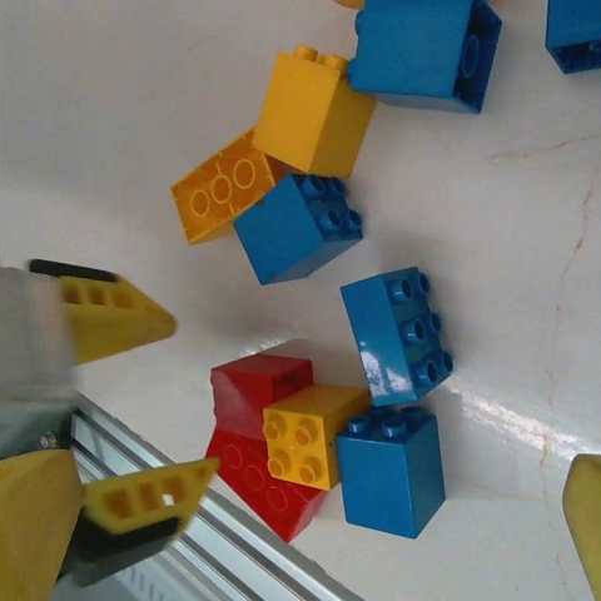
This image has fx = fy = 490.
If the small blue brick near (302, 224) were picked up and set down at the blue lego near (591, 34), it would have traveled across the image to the right.
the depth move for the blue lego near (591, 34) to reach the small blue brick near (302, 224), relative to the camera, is farther
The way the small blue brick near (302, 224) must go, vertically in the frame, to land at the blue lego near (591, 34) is up.
